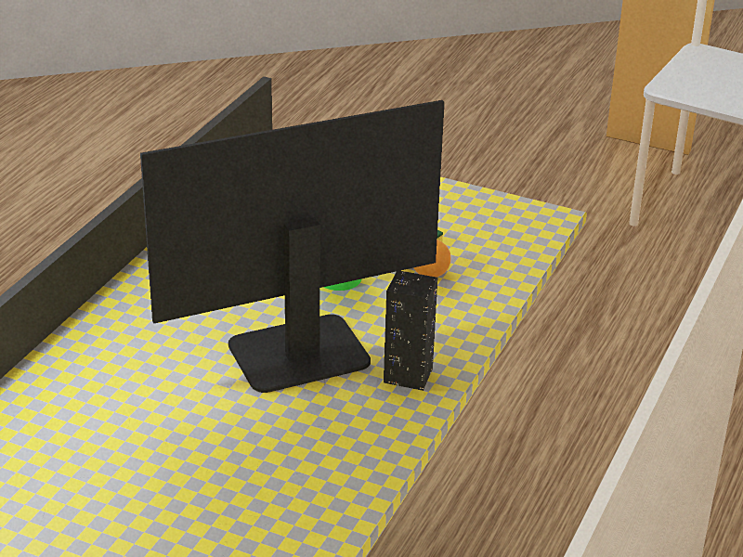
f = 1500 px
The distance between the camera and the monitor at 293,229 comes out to 2.5 m.
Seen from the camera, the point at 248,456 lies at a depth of 2.4 m.
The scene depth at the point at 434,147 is 2.5 m.
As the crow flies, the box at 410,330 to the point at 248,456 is 0.3 m.
